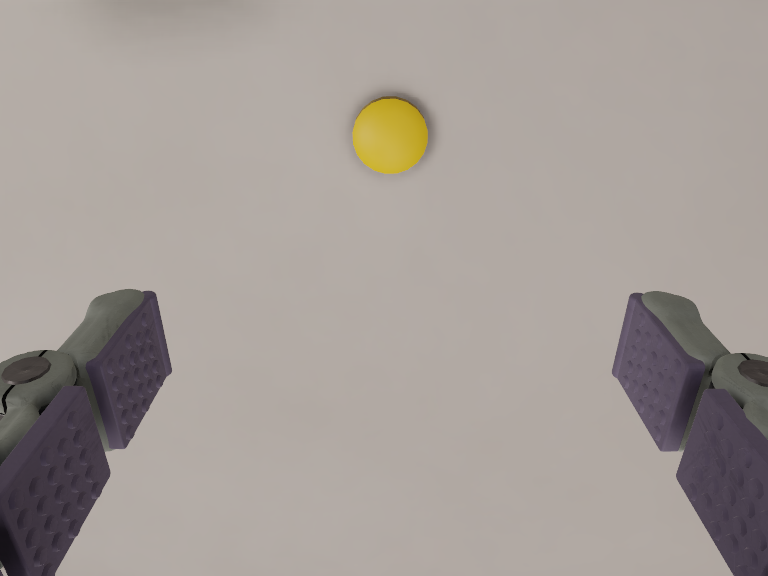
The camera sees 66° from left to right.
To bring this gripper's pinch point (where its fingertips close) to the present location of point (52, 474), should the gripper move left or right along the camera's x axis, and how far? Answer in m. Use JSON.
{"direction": "left", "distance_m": 0.054}

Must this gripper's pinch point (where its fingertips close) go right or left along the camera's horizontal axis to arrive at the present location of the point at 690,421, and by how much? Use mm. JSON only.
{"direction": "right", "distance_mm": 58}

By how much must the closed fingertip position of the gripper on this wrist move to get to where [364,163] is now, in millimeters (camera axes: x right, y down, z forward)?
(-13, -84, 212)

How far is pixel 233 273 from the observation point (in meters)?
0.396

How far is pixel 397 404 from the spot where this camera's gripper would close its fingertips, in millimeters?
320

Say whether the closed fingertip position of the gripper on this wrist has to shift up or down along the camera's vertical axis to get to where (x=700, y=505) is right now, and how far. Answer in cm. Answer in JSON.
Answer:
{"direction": "down", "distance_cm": 2.9}

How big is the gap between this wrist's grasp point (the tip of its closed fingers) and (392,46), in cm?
23.6

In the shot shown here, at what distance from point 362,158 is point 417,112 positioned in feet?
0.136

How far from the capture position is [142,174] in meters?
0.363

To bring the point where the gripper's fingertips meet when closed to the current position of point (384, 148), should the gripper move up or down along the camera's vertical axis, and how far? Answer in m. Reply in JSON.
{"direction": "up", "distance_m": 0.091}

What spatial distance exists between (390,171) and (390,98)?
4.2cm

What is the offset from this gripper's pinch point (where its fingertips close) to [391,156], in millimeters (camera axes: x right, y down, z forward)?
(2, -86, 205)

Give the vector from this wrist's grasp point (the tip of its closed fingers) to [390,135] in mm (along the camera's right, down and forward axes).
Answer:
(2, -97, 199)

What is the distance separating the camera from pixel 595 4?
1.039 ft

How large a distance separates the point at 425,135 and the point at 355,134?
4.0 cm

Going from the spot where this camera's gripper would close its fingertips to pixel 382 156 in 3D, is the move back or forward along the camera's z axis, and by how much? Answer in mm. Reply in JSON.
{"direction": "forward", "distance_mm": 205}

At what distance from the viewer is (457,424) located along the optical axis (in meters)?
0.460

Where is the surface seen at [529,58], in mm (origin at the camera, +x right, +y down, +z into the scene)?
(81, -128, 330)

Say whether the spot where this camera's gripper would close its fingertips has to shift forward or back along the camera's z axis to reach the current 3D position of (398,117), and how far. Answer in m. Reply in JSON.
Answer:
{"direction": "forward", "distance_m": 0.195}

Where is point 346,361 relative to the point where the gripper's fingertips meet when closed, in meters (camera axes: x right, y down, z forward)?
(-0.029, 0.043, 0.291)
